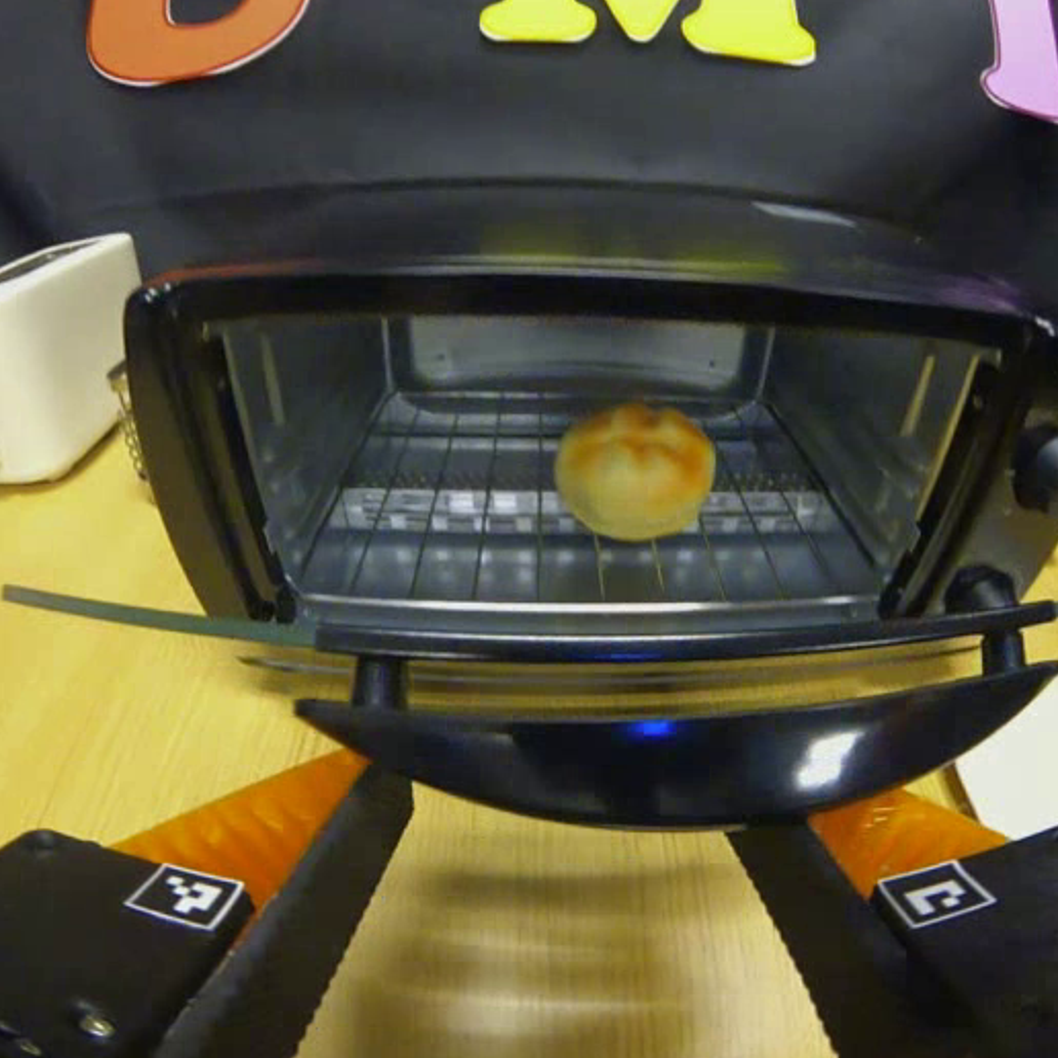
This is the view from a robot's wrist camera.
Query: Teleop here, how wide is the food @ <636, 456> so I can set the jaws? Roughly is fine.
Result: 6 cm
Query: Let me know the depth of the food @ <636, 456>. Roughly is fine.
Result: 26 cm
